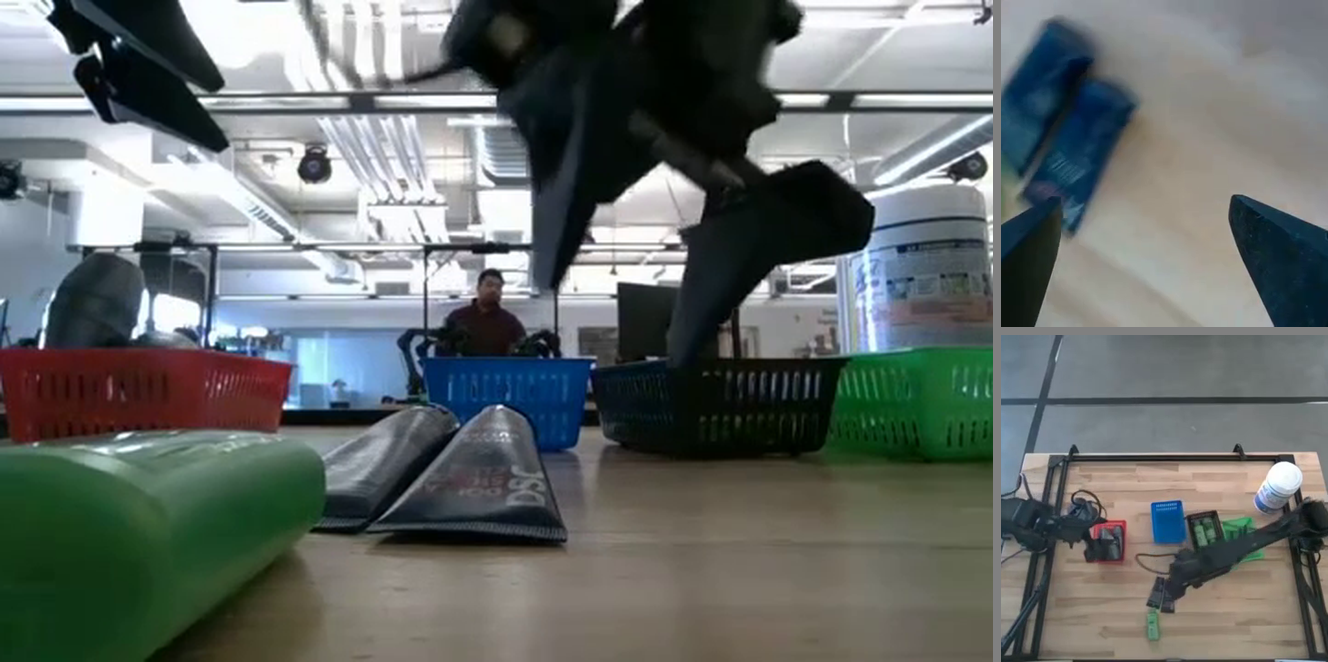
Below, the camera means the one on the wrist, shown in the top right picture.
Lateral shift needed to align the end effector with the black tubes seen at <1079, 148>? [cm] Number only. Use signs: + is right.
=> -3.4
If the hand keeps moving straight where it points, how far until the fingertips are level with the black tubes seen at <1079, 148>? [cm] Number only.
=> 4.6
